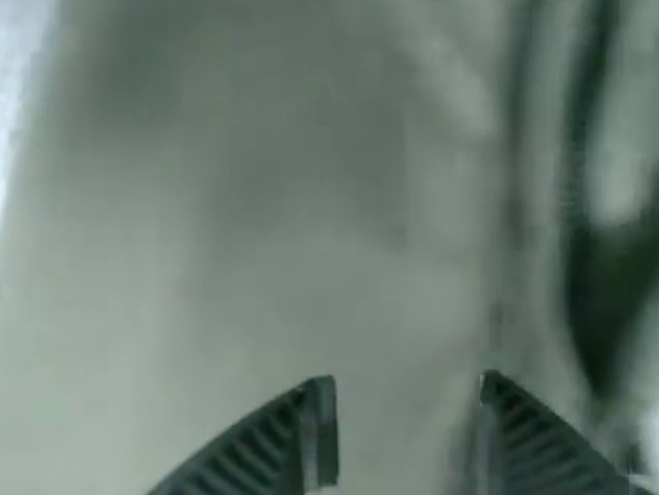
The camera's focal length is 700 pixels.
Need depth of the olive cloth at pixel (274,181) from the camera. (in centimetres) 16.8 centimetres
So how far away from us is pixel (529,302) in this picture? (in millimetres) 171 millimetres
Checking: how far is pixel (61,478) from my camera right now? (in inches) 7.8 inches
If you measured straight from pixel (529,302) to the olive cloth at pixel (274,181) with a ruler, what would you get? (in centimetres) 6.9 centimetres
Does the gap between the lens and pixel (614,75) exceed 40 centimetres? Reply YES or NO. NO
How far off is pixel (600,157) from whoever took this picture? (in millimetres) 159 millimetres
